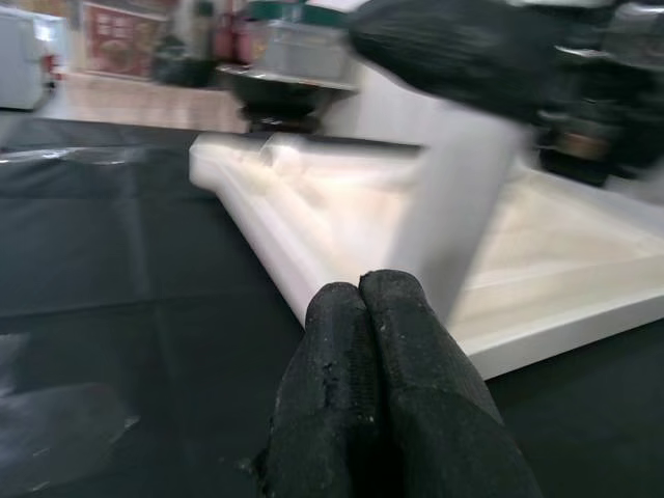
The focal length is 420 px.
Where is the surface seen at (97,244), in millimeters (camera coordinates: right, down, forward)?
(-179, -4, 313)

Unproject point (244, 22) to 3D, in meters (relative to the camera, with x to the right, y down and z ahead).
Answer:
(-0.249, -0.620, 1.136)

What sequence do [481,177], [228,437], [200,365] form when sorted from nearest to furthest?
[481,177]
[228,437]
[200,365]

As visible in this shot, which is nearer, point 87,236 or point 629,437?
point 629,437

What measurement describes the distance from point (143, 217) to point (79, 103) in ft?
3.225

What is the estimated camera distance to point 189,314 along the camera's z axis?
0.258 meters

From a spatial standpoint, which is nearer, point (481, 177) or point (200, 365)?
point (481, 177)

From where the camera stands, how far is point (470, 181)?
0.143 m

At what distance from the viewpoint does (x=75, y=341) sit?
22.0cm

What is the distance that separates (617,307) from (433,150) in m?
0.220

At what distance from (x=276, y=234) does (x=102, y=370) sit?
127 mm

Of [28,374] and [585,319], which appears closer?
[28,374]

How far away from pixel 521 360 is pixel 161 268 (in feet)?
0.798

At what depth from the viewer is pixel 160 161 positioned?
1.665 feet

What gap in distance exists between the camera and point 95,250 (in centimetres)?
30.6

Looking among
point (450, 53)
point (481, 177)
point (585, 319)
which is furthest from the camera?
point (585, 319)

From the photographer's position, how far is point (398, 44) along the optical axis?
110 millimetres

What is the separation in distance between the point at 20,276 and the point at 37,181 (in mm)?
181

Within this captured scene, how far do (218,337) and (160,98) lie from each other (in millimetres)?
1148

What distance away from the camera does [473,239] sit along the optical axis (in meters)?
0.155

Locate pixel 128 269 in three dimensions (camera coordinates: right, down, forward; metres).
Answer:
(-0.144, 0.013, 0.291)

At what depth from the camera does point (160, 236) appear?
0.343m

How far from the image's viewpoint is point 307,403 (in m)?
0.060
